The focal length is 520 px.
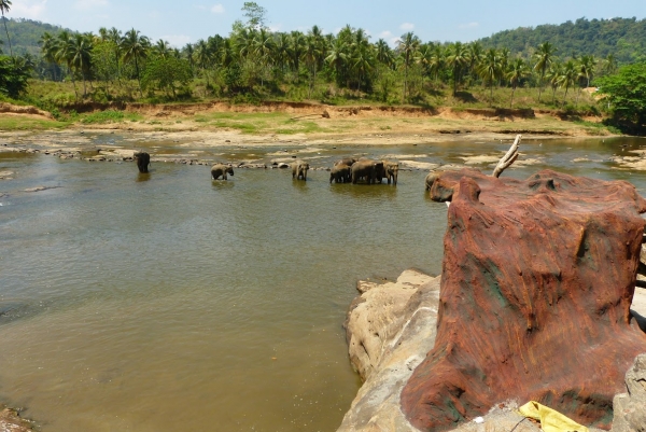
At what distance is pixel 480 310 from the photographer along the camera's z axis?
5848 mm

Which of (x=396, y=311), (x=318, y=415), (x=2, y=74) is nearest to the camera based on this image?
(x=318, y=415)

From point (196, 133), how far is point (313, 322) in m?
47.2

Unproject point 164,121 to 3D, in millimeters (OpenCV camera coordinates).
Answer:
(-18635, -11118, 60781)

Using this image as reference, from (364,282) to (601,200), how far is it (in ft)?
23.0

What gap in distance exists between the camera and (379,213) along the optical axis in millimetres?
21062

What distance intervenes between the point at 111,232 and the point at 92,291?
5.95 meters

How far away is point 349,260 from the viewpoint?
15.0 meters

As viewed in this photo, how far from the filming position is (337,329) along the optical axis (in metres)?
10.7

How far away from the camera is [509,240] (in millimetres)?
5988

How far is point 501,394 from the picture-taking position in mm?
5328

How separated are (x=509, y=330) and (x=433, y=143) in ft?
156

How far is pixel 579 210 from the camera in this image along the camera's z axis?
629 cm

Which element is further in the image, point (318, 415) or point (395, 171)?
point (395, 171)

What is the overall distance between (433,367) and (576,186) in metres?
3.57

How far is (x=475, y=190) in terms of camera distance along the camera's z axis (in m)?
6.47

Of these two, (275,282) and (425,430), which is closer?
(425,430)

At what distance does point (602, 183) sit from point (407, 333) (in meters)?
3.39

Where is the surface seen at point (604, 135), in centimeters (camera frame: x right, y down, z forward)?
(3496, -1003, 6431)

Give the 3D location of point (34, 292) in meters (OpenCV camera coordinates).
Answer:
(-6.94, 1.84, 12.48)

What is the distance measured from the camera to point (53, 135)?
53.2 m

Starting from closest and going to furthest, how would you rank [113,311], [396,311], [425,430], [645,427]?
[645,427]
[425,430]
[396,311]
[113,311]

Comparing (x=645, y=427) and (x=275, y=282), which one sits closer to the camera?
(x=645, y=427)
